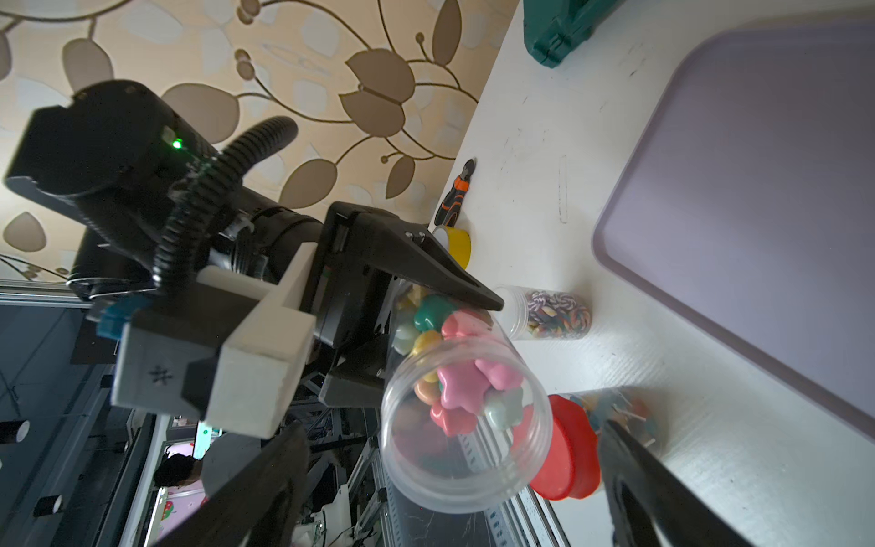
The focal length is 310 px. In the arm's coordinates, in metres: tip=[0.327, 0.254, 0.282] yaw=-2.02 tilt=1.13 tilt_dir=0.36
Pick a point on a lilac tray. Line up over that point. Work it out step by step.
Lilac tray: at (736, 226)
Where the gripper would land: (534, 424)
Error right in the picture ≈ 0.015 m
Error up in the picture ≈ 0.115 m
Picture right, in the arm's axes = (cos(yaw), sin(yaw)) = (cos(-2.02), sin(-2.02)) = (-0.434, -0.901)
Picture up, in the arm's axes = (-sin(yaw), cos(yaw)) = (0.901, -0.434)
Move = error right · picture right + error up · picture up = 0.015 · (-0.434, -0.901) + 0.115 · (0.901, -0.434) = (0.097, -0.063) m
New position = tip + move = (0.327, 0.254) + (0.097, -0.063) = (0.424, 0.191) m
Distance to move = √(0.097² + (-0.063)²) = 0.116 m
Lined up to begin with (within 0.02 m)? 0.116 ≥ 0.02, so no
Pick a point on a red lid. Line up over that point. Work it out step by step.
Red lid: at (569, 475)
Where the gripper would land: (534, 424)
Error right in the picture ≈ -0.071 m (as if seen from straight overhead; perspective puts the point's pixel right of the landing spot)
Error up in the picture ≈ -0.061 m
Picture right, in the arm's axes = (cos(yaw), sin(yaw)) = (cos(-2.02), sin(-2.02)) = (-0.434, -0.901)
Picture up, in the arm's axes = (-sin(yaw), cos(yaw)) = (0.901, -0.434)
Move = error right · picture right + error up · picture up = -0.071 · (-0.434, -0.901) + (-0.061) · (0.901, -0.434) = (-0.024, 0.090) m
New position = tip + move = (0.327, 0.254) + (-0.024, 0.090) = (0.303, 0.344) m
Distance to move = √((-0.024)² + 0.090²) = 0.093 m
Lined up to begin with (within 0.02 m)? 0.093 ≥ 0.02, so no
